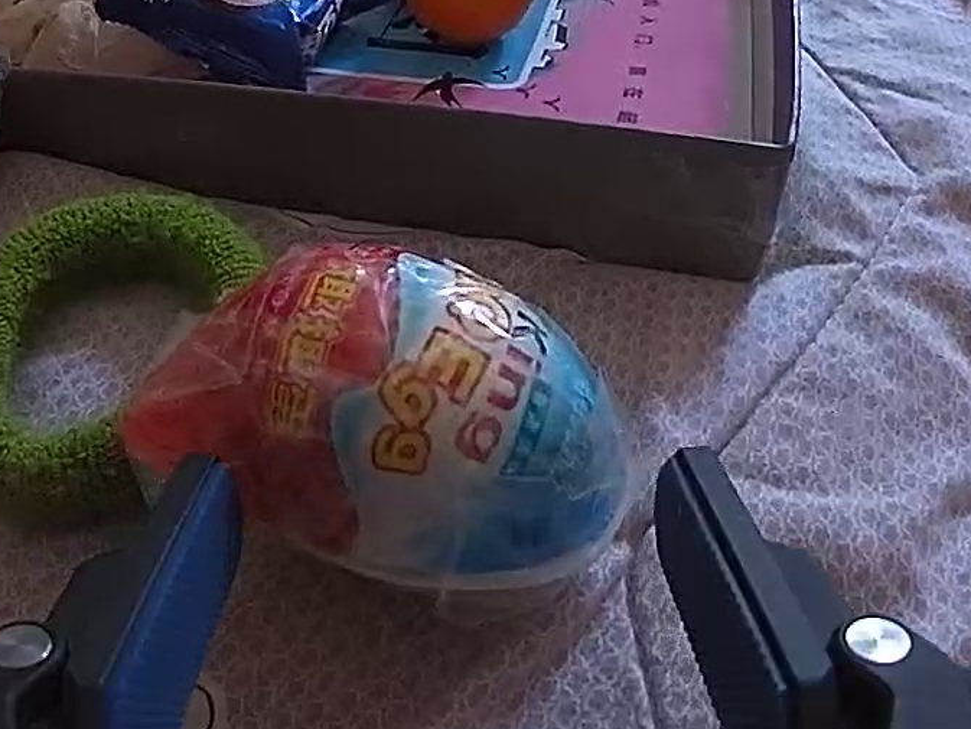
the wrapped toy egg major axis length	7.0 centimeters
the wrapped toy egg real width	4.7 centimeters
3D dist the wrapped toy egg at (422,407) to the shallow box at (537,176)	9.3 centimeters
